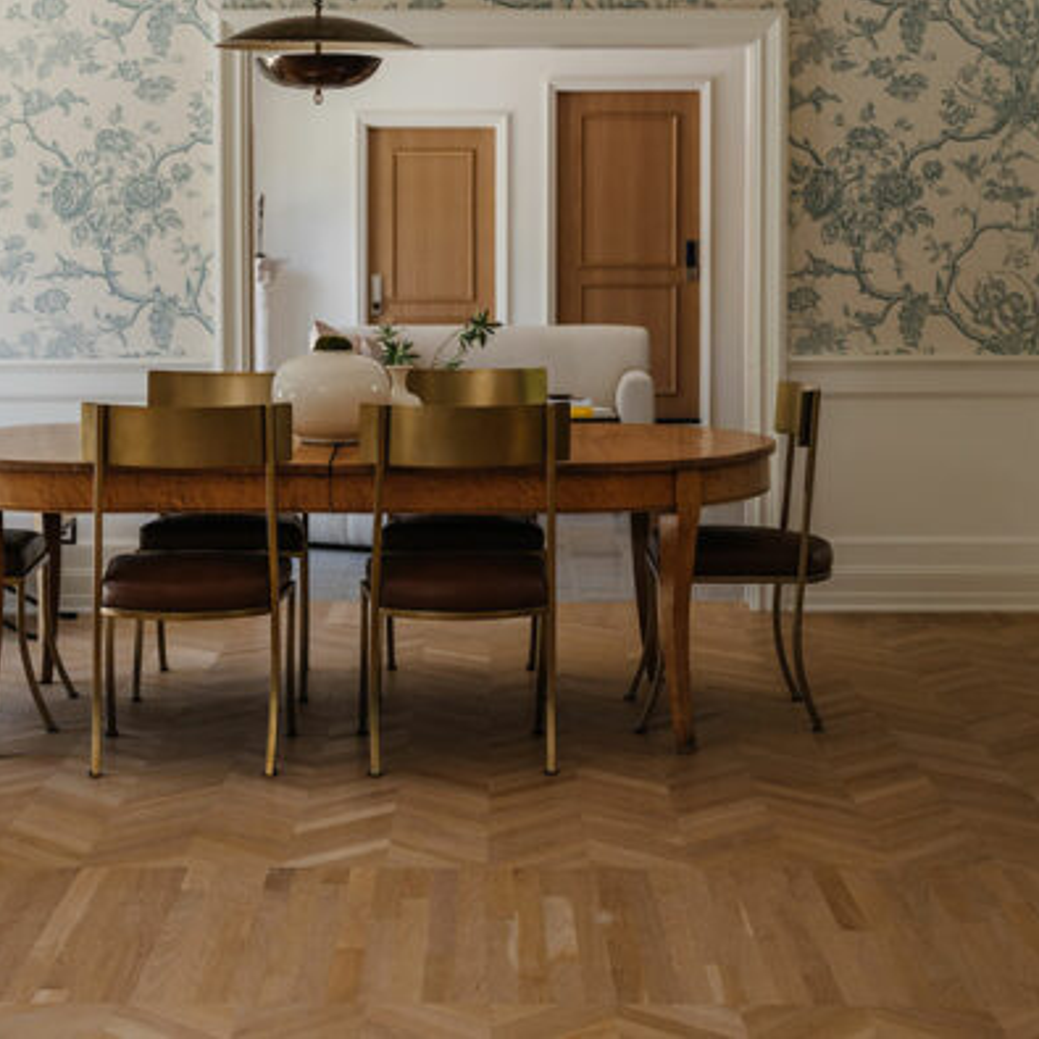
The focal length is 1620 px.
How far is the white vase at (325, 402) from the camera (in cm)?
439.5
